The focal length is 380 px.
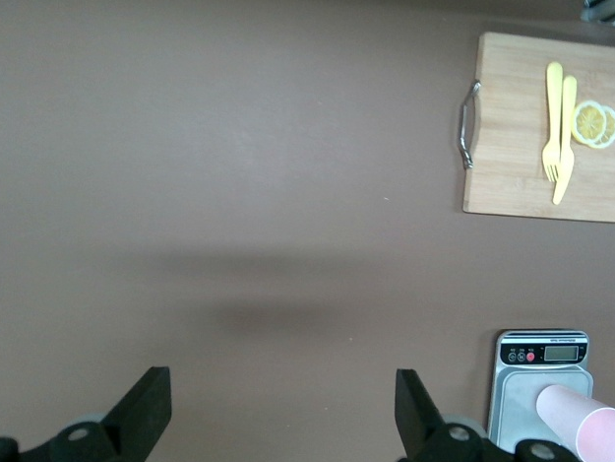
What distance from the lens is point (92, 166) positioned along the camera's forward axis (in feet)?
1.532

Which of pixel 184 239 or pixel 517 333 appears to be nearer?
pixel 184 239

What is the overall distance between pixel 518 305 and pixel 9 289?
68.7 cm

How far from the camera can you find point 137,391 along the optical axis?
129 mm

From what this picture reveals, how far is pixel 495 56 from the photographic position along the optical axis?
0.513 metres

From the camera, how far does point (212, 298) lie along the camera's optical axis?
19.74 inches

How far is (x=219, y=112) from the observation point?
479mm

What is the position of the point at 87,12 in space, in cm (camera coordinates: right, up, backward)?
(-26.1, 25.8, -44.9)

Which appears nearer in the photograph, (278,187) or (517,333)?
(278,187)

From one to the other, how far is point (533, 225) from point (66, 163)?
63.3 centimetres

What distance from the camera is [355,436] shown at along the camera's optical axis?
21.51 inches

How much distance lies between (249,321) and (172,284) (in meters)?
0.111

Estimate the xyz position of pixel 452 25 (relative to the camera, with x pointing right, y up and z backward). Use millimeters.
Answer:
(193, 275, -506)

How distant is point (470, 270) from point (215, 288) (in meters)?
0.357

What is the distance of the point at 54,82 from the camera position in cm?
45.2

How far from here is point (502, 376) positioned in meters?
0.545

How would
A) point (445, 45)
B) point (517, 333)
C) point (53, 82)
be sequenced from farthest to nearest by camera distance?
point (517, 333) → point (445, 45) → point (53, 82)

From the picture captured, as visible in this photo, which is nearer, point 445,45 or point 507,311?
point 445,45

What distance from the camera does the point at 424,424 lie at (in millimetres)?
113

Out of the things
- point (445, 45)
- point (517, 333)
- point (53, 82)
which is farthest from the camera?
point (517, 333)

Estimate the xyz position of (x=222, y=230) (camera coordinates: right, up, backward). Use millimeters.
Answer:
(-110, 1, -494)

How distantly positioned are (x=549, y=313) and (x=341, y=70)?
466mm

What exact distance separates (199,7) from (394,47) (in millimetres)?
250
